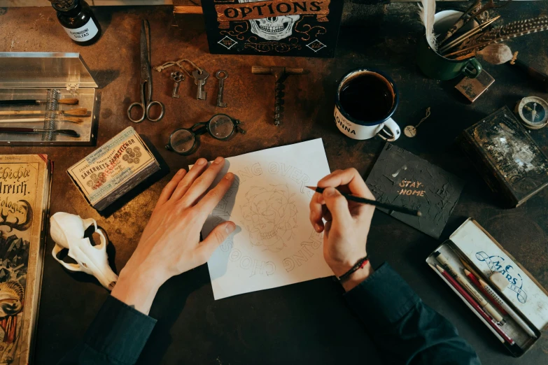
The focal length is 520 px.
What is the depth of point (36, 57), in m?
0.836
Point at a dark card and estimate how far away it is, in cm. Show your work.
Location: (415, 189)
Edges: (376, 160), (450, 215)
Size in the image = sqrt((450 - 376)^2 + (215 - 160)^2) = 92 px
Physical size: about 14.8 cm
Depth = focal length * physical size / size in the image = 520 * 14.8 / 92 = 83.7 cm
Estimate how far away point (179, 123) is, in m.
0.877
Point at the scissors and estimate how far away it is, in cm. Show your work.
Location: (145, 80)
Edges: (145, 19), (146, 118)
Size in the image = sqrt((146 - 145)^2 + (118 - 19)^2) = 99 px
Physical size: about 16.8 cm
Depth = focal length * physical size / size in the image = 520 * 16.8 / 99 = 88.2 cm
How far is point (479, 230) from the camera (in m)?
0.817
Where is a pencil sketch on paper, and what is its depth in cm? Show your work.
Location: (269, 222)
Edges: (246, 291), (292, 145)
Size in the image = sqrt((292 - 246)^2 + (291 - 145)^2) = 153 px
Physical size: about 24.7 cm
Depth = focal length * physical size / size in the image = 520 * 24.7 / 153 = 83.9 cm
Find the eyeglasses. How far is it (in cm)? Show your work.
Location: (193, 133)
Edges: (166, 146), (239, 121)
Size in the image = sqrt((239 - 166)^2 + (146 - 121)^2) = 77 px
Physical size: about 12.9 cm
Depth = focal length * physical size / size in the image = 520 * 12.9 / 77 = 87.1 cm
